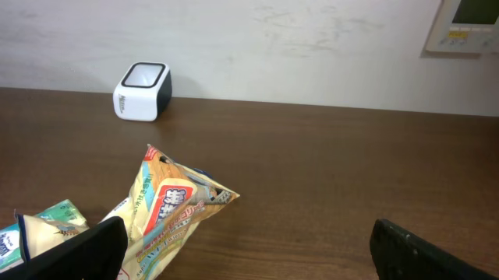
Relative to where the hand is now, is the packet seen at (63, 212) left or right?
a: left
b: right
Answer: a
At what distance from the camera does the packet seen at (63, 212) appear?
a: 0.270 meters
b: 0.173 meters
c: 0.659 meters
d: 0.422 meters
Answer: a
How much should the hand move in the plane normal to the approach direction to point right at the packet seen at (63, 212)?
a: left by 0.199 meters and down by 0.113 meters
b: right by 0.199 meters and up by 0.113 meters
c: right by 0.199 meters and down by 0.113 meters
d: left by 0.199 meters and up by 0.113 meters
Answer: a
